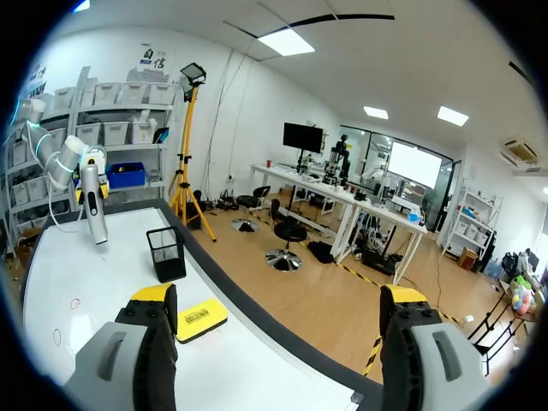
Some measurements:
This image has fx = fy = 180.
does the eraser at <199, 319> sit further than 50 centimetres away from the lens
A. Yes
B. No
B

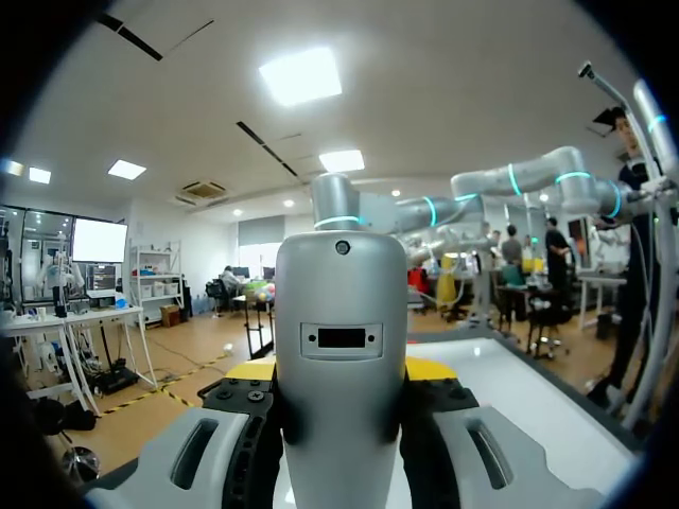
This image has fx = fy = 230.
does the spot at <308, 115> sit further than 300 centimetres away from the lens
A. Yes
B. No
B

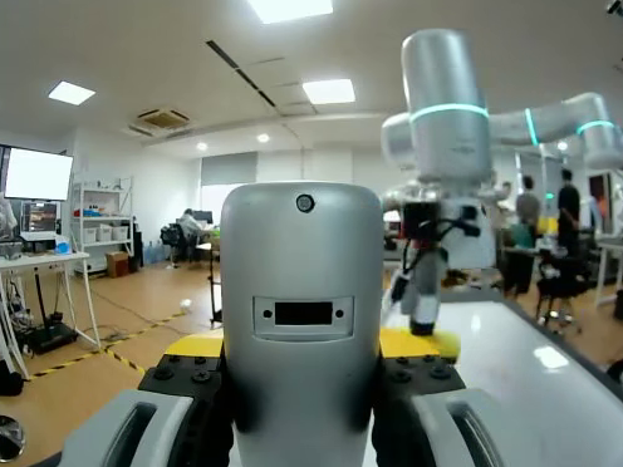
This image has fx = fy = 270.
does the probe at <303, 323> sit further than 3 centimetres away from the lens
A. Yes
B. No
A

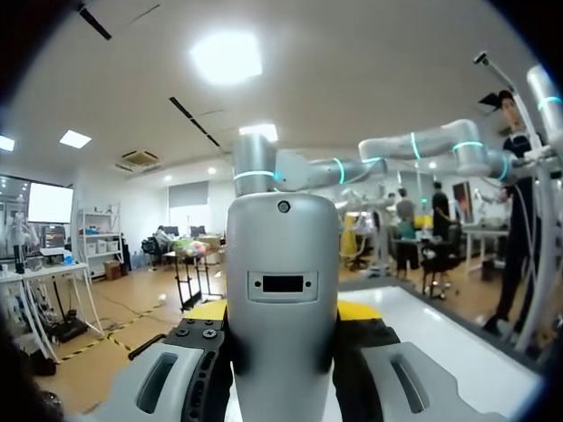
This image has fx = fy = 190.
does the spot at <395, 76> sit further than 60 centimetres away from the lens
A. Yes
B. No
A

